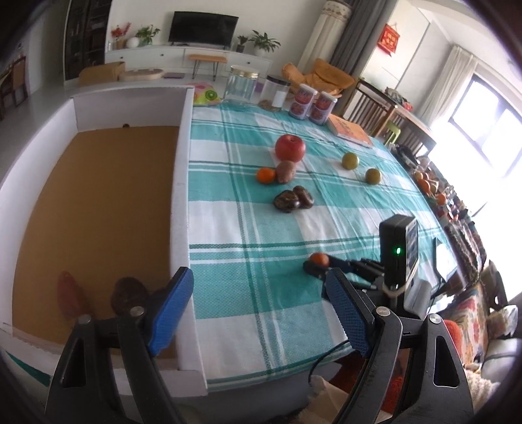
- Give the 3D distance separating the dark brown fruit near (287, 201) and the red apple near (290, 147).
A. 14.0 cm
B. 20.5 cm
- A.
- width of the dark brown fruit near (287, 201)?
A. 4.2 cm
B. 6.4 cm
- A.
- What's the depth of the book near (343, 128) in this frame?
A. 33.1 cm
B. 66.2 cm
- B.
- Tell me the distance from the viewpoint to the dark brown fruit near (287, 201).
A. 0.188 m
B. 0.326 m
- B.
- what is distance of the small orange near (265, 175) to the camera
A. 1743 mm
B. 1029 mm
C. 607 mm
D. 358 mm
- D.
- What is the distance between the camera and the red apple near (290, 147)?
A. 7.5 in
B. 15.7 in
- B.
